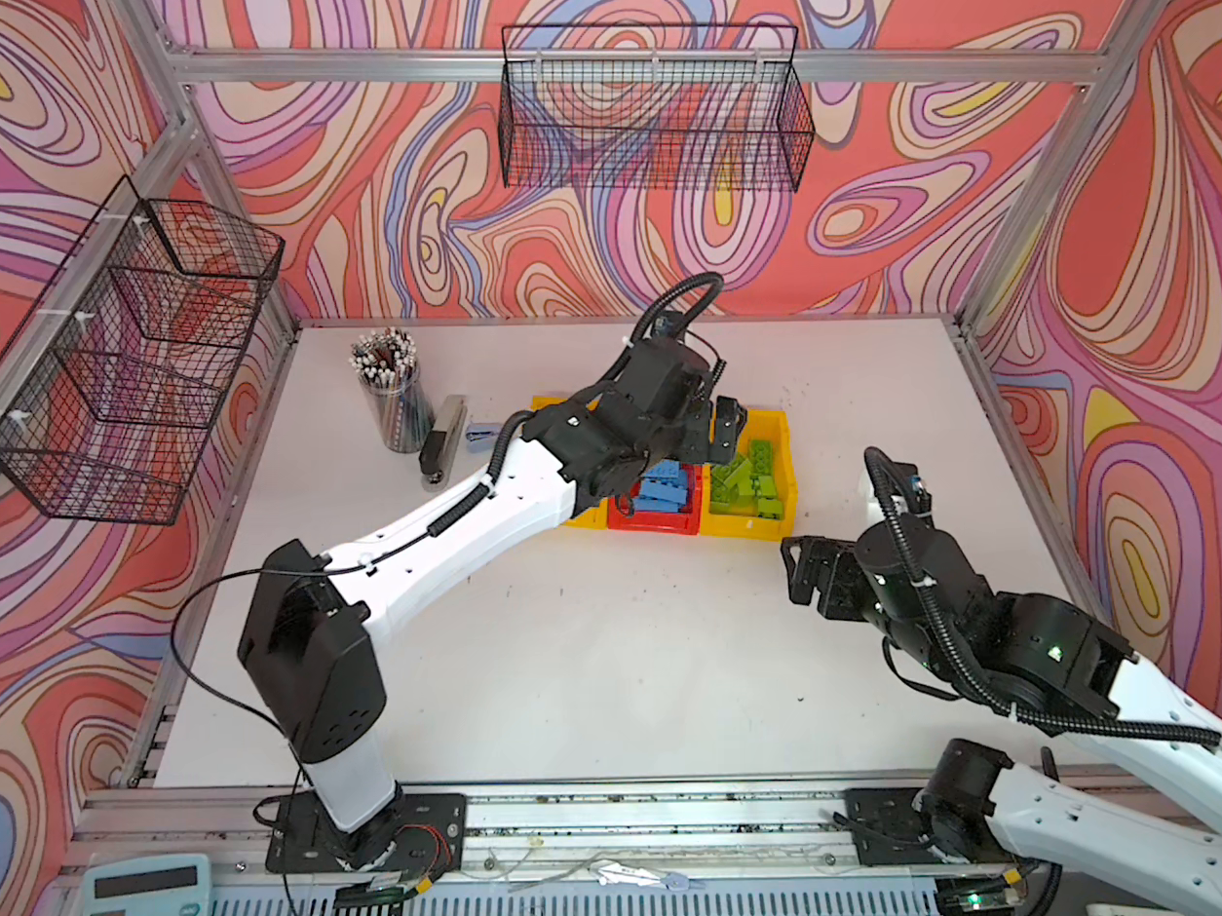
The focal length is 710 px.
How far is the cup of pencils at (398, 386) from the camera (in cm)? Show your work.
Actual size: about 17.6 cm
Endpoints: (371, 331), (425, 440)
Size in the image = sqrt((425 - 371)^2 + (440 - 331)^2) = 122 px
Distance = focal length * actual size / size in the image = 710 * 17.6 / 122 = 102.4 cm
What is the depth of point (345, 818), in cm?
60.6
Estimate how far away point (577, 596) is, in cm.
92.1
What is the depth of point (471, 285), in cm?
123.3
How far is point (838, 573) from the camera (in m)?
0.632
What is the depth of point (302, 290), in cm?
123.0
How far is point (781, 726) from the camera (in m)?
0.820
